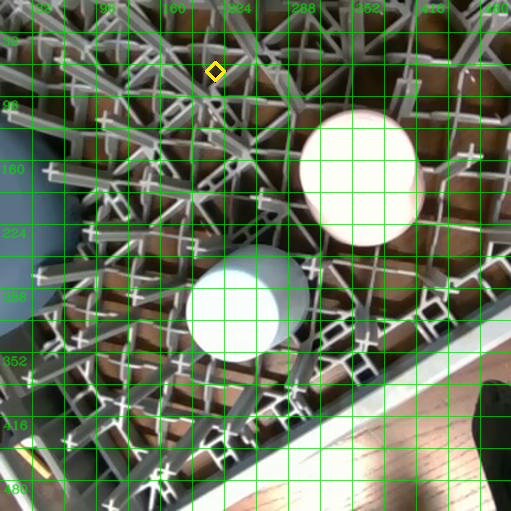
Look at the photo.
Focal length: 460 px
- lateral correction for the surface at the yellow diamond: 2.2 centimeters left
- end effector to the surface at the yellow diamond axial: 32.0 centimeters
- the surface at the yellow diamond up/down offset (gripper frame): 5.1 centimeters up
